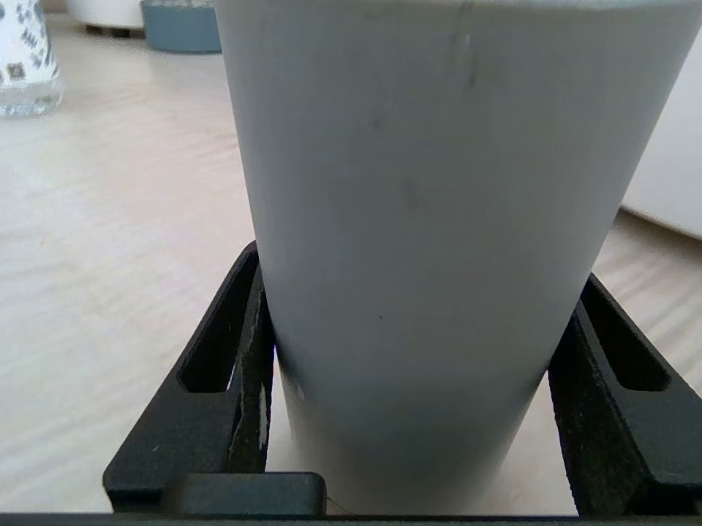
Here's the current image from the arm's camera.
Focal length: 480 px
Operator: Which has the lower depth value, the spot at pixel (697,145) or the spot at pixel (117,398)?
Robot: The spot at pixel (117,398).
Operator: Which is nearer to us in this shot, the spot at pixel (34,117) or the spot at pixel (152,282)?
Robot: The spot at pixel (152,282).
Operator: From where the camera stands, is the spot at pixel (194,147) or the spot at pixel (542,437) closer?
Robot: The spot at pixel (542,437).
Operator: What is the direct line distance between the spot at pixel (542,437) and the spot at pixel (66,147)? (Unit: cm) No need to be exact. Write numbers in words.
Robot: Thirty-seven centimetres.
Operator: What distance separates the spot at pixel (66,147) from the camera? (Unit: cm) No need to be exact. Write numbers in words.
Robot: Thirty-six centimetres.
